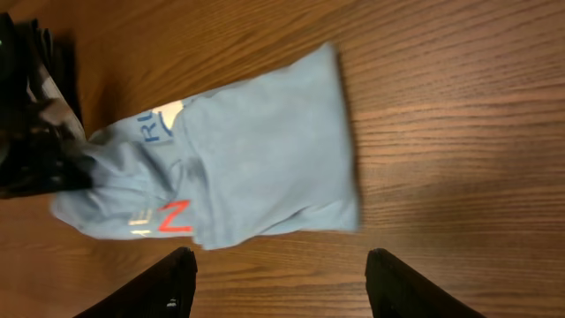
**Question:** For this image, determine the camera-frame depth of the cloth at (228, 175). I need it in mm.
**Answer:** 346

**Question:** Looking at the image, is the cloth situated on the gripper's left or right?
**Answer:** left

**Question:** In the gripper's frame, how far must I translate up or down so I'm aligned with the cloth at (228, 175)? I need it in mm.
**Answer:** down 92

